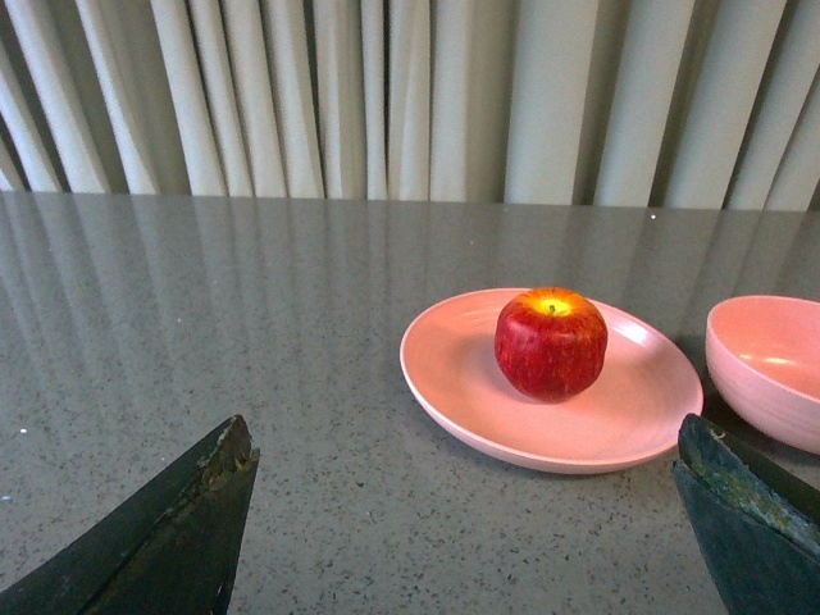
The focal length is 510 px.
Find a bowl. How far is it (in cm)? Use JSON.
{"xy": [761, 336], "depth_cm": 36.9}
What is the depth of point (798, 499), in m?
0.073
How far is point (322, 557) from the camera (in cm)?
23.9
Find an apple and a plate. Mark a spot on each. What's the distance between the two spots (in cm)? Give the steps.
Apple: pixel (551, 329), depth ≈ 30.3 cm
Plate: pixel (622, 423), depth ≈ 31.8 cm
Offset across the image ≈ 7.6 cm
Depth offset = 31.8 - 30.3 = 1.5 cm
Total distance = √(offset across the image² + depth offset²) = √(7.6² + 1.5²) = 7.7 cm
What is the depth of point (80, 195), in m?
0.744
